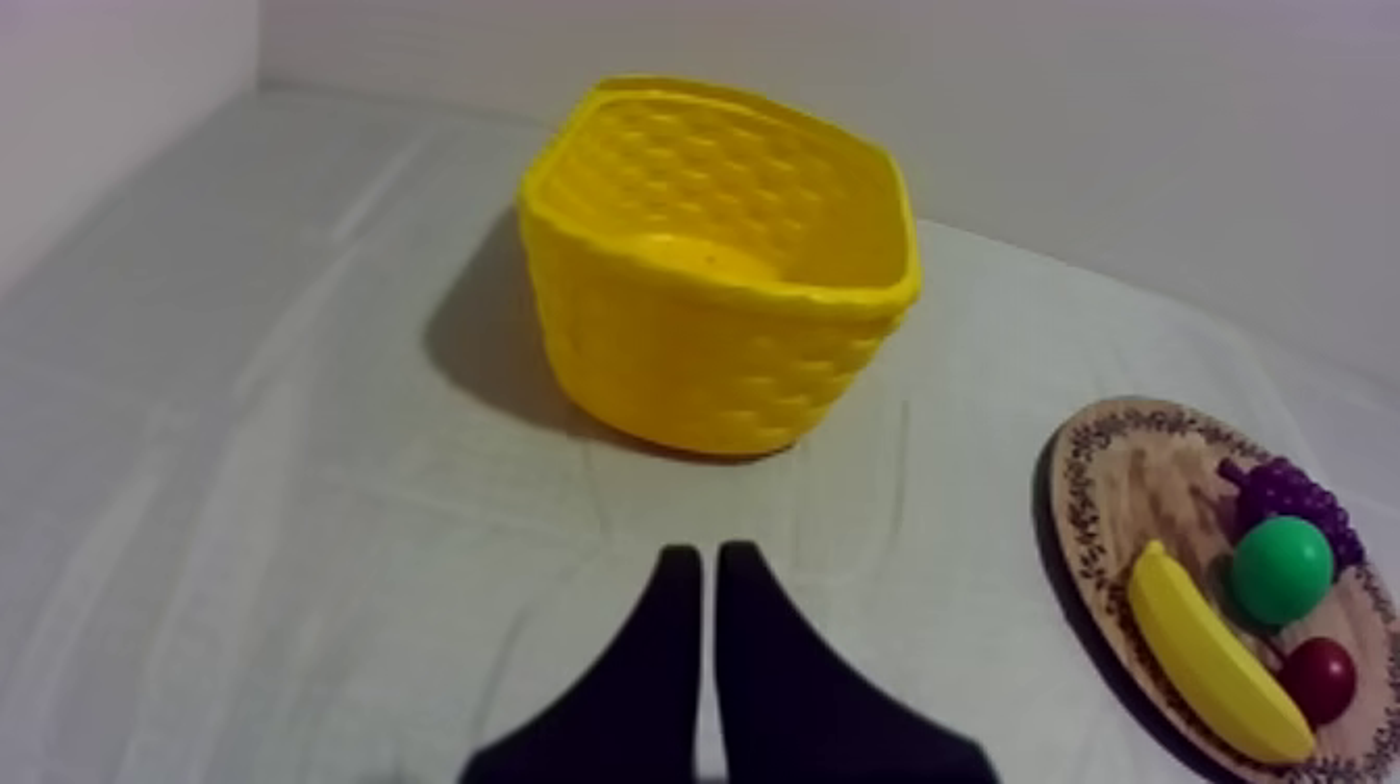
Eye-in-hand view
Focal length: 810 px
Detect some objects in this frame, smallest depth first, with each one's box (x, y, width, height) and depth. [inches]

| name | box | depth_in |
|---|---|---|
| yellow toy banana | [1127, 540, 188, 223] | 12.4 |
| dark red toy fruit | [1277, 638, 79, 90] | 12.5 |
| green ball | [1231, 517, 102, 109] | 14.5 |
| purple toy grapes | [1217, 457, 148, 118] | 17.0 |
| brown patterned plate | [1048, 398, 352, 386] | 18.5 |
| yellow plastic basket | [519, 77, 400, 378] | 21.4 |

